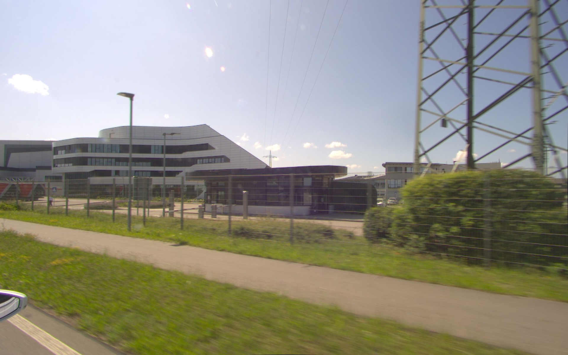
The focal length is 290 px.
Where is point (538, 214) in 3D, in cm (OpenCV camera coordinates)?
(529, 63, 603)

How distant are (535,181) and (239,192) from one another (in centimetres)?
788

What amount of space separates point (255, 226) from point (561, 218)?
26.8 ft

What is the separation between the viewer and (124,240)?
30.0 ft

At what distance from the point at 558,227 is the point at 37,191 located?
25.6 meters

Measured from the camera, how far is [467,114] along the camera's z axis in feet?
41.4

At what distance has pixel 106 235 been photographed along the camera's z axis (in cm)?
1006

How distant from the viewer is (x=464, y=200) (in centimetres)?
704

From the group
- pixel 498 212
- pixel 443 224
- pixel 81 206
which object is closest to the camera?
pixel 498 212

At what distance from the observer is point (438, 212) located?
742 cm

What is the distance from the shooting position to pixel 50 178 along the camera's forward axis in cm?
1814

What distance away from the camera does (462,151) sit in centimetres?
1273

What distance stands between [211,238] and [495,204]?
25.5ft

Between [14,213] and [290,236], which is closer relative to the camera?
[290,236]

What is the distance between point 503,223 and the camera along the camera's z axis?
21.2 ft

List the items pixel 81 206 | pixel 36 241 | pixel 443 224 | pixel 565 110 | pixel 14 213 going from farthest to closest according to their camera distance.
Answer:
pixel 14 213
pixel 81 206
pixel 565 110
pixel 36 241
pixel 443 224

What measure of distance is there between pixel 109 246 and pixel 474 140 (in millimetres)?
14280

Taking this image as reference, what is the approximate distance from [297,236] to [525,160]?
6840 mm

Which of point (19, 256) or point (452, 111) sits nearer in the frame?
point (19, 256)

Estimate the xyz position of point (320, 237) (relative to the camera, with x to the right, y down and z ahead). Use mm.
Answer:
(1297, 1870, 10345)

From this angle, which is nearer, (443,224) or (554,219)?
(554,219)

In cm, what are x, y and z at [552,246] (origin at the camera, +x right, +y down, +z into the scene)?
(512, 117, 555)

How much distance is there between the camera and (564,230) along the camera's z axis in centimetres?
584
